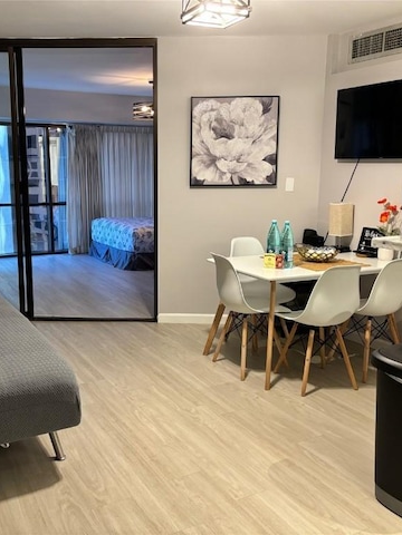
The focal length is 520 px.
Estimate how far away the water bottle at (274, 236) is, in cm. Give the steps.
Endpoints: (275, 219), (273, 254)
Real span ≈ 23.6 cm
Span in the image = √((275 - 273)² + (254 - 219)²) = 35 px
Depth = focal length · real span / span in the image = 520 · 23.6 / 35 = 350.6 cm
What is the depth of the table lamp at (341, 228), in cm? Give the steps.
Endpoints: (342, 202), (340, 249)
Real span ≈ 36.7 cm
Span in the image = √((342 - 340)² + (249 - 202)²) = 47 px
Depth = focal length · real span / span in the image = 520 · 36.7 / 47 = 406.0 cm
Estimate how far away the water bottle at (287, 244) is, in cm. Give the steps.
Endpoints: (287, 220), (287, 268)
Real span ≈ 32.5 cm
Span in the image = 268 - 220 = 48 px
Depth = focal length · real span / span in the image = 520 · 32.5 / 48 = 352.1 cm
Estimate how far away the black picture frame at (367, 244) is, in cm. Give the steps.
Endpoints: (374, 227), (365, 256)
Real span ≈ 23.5 cm
Span in the image = √((374 - 365)² + (256 - 227)²) = 30 px
Depth = focal length · real span / span in the image = 520 · 23.5 / 30 = 407.3 cm
